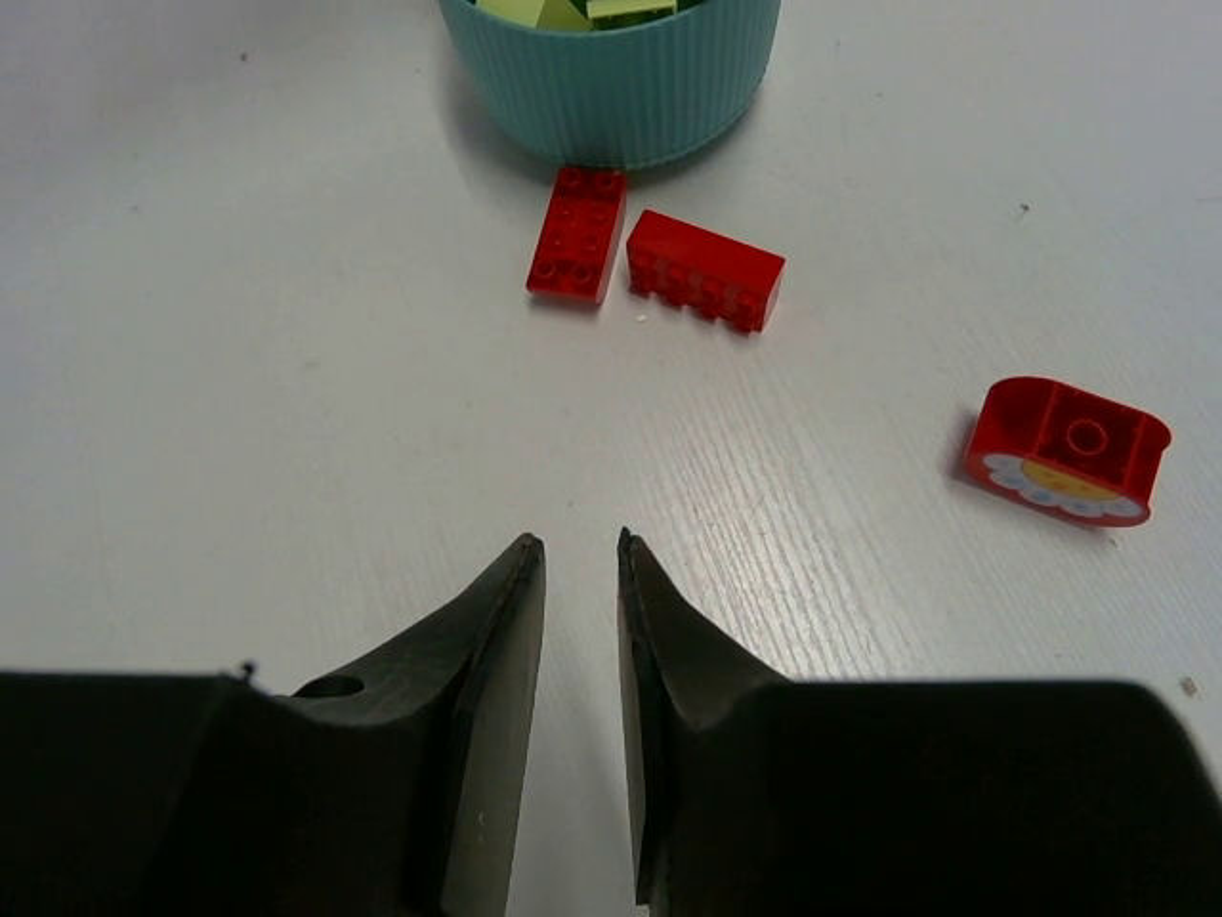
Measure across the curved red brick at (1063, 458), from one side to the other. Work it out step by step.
Real span ≈ 4.9 cm
Opposite edges: (1045, 512), (1088, 391)
Span in pixels = √((1088 − 1045)² + (512 − 391)²) = 128 px
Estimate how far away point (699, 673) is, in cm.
8.2
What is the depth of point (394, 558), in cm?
31.1
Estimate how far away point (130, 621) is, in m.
0.313
